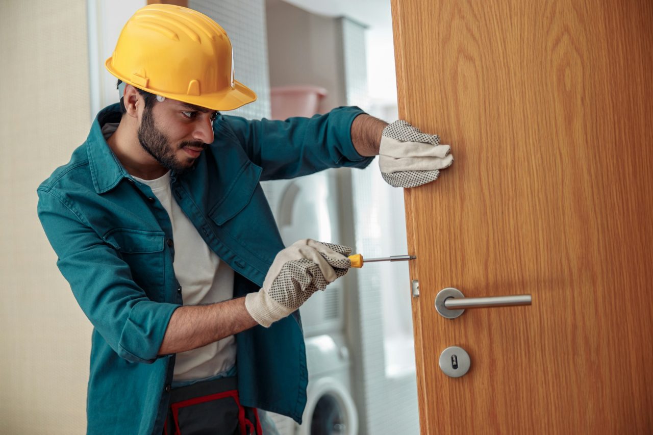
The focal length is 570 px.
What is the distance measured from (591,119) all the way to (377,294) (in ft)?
7.26

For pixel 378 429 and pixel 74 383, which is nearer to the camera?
pixel 74 383

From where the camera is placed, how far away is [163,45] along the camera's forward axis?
121 cm

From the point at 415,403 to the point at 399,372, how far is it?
11.8 inches

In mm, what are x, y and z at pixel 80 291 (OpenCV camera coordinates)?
(-487, 147, 1129)

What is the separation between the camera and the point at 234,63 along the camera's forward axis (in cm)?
218

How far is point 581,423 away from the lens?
1022 mm

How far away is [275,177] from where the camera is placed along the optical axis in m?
1.53

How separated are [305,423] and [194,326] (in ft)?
5.08

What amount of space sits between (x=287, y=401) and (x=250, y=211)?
479mm

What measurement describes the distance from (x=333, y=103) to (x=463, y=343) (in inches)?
88.7

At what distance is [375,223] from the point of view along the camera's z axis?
3217 mm

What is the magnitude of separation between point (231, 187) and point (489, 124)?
627 mm

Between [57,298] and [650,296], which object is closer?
[650,296]

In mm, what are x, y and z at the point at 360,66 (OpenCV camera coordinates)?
(194, -852, 3215)

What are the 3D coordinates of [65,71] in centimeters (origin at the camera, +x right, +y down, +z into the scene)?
(-75, -42, 163)

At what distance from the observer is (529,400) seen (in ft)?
3.35

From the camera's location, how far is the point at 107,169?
1.23 m

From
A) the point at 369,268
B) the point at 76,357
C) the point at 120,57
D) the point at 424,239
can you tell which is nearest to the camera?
the point at 424,239

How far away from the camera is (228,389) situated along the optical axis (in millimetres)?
1382

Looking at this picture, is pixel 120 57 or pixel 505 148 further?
pixel 120 57

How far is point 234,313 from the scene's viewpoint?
110 cm

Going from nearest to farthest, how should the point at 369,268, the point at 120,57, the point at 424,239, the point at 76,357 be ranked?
the point at 424,239
the point at 120,57
the point at 76,357
the point at 369,268
